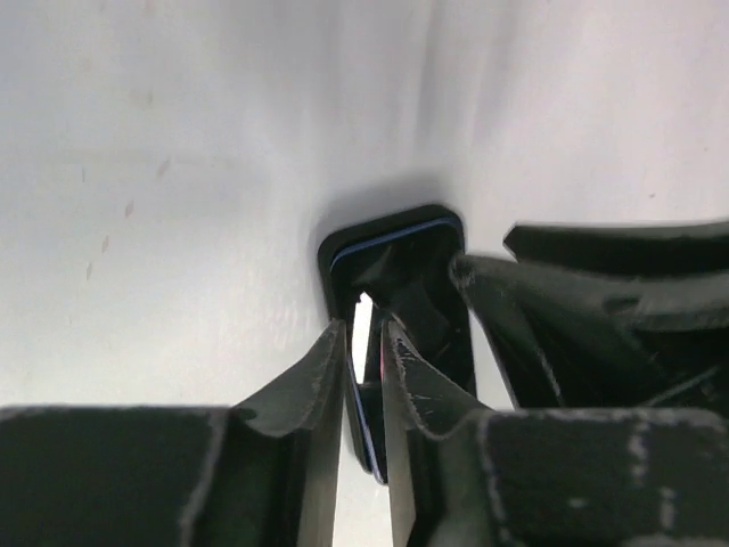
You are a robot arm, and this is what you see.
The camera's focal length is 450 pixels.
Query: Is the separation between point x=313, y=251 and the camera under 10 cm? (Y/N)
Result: N
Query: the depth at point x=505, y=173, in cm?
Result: approx. 23 cm
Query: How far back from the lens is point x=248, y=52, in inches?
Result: approx. 6 in
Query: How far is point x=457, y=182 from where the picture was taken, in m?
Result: approx. 0.22 m
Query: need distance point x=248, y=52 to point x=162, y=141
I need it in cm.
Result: approx. 4 cm
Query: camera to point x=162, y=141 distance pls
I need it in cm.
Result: approx. 15 cm
